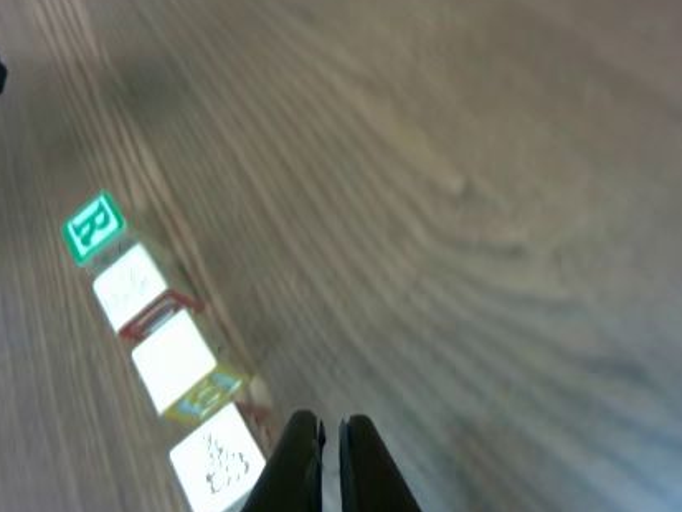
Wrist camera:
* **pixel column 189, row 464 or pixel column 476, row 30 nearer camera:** pixel column 189, row 464
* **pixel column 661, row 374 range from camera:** 18.4 cm
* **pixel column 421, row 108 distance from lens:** 26.0 cm
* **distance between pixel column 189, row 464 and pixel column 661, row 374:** 16.9 cm
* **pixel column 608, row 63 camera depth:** 23.8 cm
